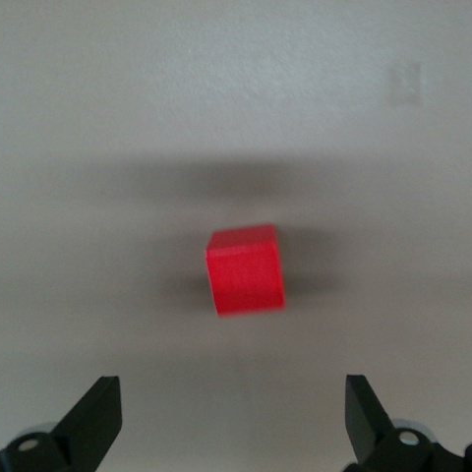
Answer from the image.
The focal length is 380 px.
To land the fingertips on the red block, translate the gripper 0 centimeters right, 5 centimeters up and 9 centimeters forward.
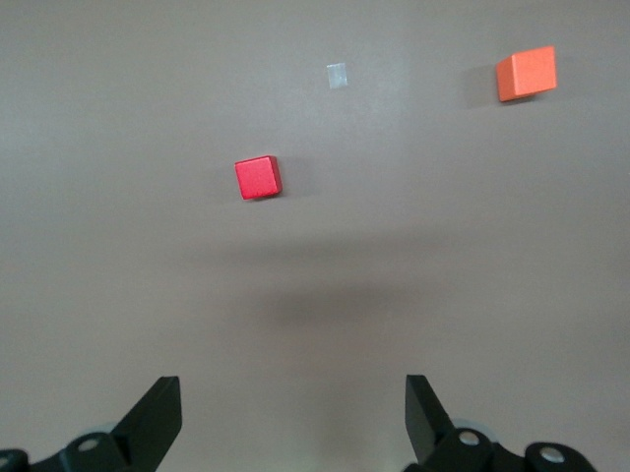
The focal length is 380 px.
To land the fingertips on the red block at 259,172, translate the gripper 7 centimeters left, 12 centimeters up and 34 centimeters forward.
